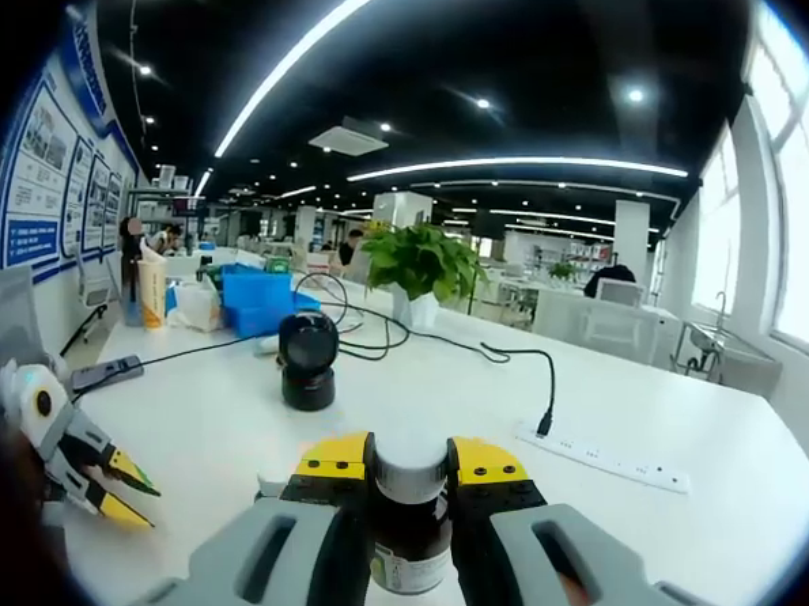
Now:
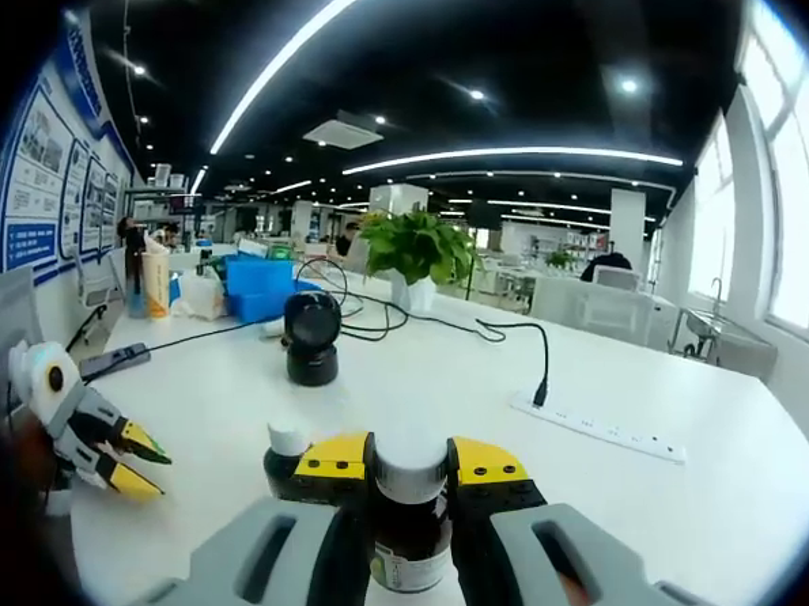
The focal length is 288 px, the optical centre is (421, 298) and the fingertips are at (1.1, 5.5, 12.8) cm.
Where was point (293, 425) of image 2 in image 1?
[288, 453]
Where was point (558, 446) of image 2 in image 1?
[563, 477]
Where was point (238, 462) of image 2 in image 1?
[232, 490]
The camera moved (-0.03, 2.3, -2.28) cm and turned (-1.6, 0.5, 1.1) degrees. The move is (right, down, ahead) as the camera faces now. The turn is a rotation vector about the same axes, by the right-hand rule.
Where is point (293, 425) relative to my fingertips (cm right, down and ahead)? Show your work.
In image 1: (288, 453)
Lens distortion: too large to triangulate
Depth by eye ~ 16.6 cm
Right of the camera ~ -8.6 cm
Down from the camera ~ 8.6 cm
From the fingertips = (right, down, depth) - fingertips = (-8.6, 8.6, 16.6) - (1.1, 5.5, 12.8) = (-9.7, 3.1, 3.8) cm
Between the fingers? no
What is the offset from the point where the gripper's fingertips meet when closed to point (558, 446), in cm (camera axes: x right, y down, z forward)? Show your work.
In image 1: (563, 477)
Lens distortion: too large to triangulate
Depth by eye ~ 29.6 cm
Right of the camera ~ 17.1 cm
Down from the camera ~ 18.6 cm
From the fingertips = (right, down, depth) - fingertips = (17.1, 18.6, 29.6) - (1.1, 5.5, 12.8) = (16.0, 13.1, 16.8) cm
Between the fingers? no
